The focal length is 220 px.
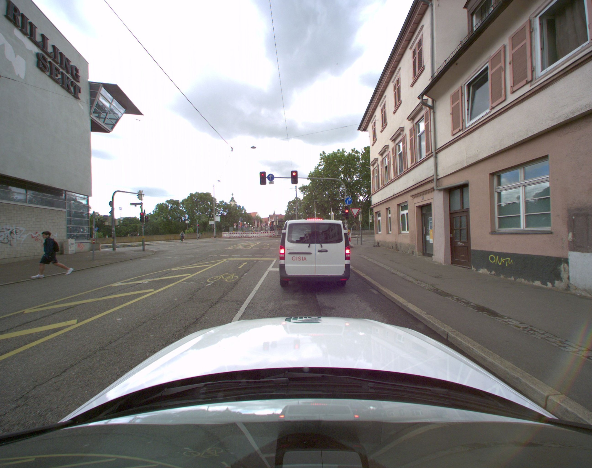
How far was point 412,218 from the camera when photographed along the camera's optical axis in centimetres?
1176

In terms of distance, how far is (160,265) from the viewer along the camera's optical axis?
1045 centimetres

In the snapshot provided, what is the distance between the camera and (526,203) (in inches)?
236

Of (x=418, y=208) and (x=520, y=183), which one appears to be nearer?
(x=520, y=183)

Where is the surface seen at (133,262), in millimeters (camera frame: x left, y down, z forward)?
(9322, 1633, 12404)

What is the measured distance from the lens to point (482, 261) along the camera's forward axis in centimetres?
714

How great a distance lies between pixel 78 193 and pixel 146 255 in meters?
7.27

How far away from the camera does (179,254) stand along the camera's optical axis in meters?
15.3

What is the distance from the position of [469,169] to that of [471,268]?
3366 mm

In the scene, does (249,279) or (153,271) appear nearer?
(249,279)

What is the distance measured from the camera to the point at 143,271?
29.3 ft

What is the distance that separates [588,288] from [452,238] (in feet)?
14.9

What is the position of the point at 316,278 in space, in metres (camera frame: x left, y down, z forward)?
(-0.40, 1.10, 5.44)

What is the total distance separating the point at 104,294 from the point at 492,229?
436 inches

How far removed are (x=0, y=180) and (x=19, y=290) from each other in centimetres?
1147

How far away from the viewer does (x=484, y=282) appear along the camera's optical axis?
19.8ft

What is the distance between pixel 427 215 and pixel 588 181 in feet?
22.7

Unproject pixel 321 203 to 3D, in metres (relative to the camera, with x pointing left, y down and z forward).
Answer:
(-4.05, -5.60, 42.33)

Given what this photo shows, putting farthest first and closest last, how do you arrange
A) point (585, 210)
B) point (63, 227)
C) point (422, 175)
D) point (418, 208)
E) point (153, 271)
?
point (63, 227)
point (418, 208)
point (422, 175)
point (153, 271)
point (585, 210)

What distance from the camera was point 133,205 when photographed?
1796cm

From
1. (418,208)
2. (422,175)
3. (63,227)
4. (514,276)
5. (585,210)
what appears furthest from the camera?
(63,227)

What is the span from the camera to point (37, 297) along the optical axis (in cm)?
552

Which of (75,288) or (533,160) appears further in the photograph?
(75,288)
